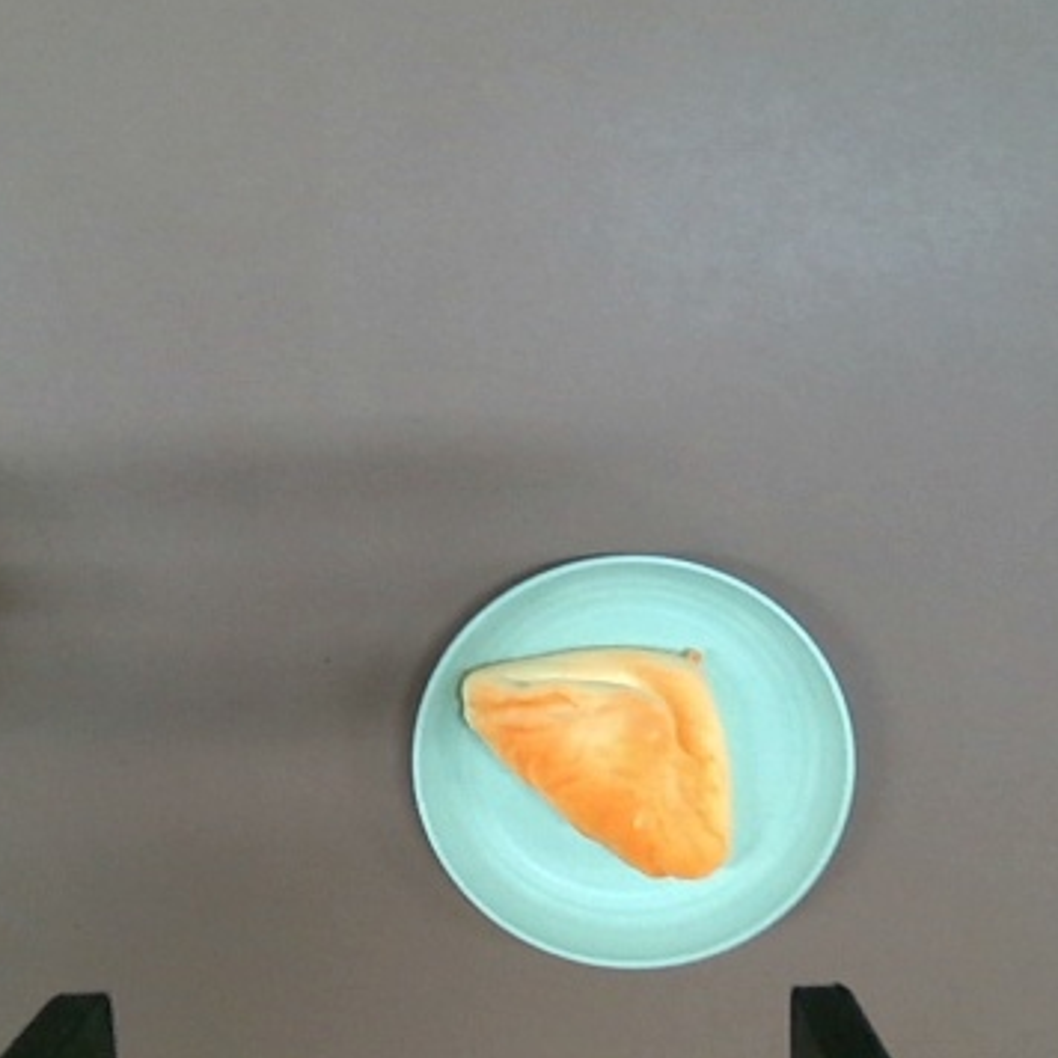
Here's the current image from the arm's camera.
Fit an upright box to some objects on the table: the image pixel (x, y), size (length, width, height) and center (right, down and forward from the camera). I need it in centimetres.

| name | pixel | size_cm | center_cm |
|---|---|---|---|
| light green plate | [512, 857] | [19.8, 19.5, 1.7] | [4.8, 11.0, 53.0] |

